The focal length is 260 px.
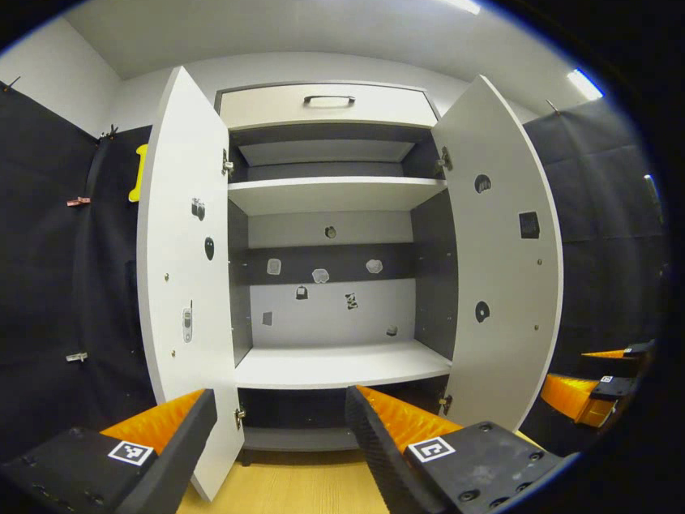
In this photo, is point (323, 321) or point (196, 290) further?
point (323, 321)

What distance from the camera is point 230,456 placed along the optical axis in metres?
0.334

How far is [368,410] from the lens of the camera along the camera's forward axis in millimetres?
108

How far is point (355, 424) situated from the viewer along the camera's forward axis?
0.114m

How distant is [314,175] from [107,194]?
84.8 centimetres

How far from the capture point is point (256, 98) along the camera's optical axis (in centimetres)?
48.8

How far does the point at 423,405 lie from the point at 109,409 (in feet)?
3.881

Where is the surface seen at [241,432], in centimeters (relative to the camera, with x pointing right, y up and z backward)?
(-19.8, -45.2, -42.4)

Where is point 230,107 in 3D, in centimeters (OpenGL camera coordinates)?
(-23.4, 41.1, -47.7)

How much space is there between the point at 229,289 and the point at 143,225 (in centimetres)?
30.3

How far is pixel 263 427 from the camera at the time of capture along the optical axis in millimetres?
500

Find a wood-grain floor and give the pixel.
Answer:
(296, 510)

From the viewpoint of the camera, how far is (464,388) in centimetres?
42.7

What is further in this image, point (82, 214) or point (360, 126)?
point (82, 214)

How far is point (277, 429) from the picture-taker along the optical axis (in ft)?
1.647

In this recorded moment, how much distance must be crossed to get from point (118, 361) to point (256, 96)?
113.9 cm

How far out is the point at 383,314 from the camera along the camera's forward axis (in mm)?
752

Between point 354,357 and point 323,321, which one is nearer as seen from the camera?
point 354,357
